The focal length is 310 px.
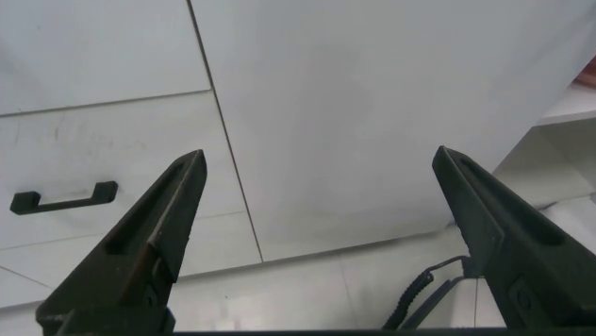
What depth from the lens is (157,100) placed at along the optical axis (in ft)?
0.80

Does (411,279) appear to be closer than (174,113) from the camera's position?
No

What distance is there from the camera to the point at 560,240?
0.08 meters

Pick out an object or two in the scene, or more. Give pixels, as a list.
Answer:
- cable [410, 293]

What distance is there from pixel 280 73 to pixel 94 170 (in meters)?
0.21

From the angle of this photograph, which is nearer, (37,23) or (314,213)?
(37,23)

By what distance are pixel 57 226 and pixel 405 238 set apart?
2.220 feet

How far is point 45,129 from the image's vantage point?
0.811 ft

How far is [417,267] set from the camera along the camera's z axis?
27.58 inches

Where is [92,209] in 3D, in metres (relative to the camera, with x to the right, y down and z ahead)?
(-0.236, 0.047, 0.349)

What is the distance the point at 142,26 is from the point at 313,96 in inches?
5.53

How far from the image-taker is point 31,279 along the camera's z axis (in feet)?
1.55

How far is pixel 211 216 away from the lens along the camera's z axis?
0.41 metres

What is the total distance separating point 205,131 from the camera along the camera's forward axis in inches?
11.16

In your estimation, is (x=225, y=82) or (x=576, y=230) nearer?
(x=225, y=82)

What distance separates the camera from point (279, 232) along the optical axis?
50.1cm

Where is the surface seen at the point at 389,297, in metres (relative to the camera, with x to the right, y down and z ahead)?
(0.197, 0.283, 0.660)

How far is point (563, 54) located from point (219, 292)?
68.1cm
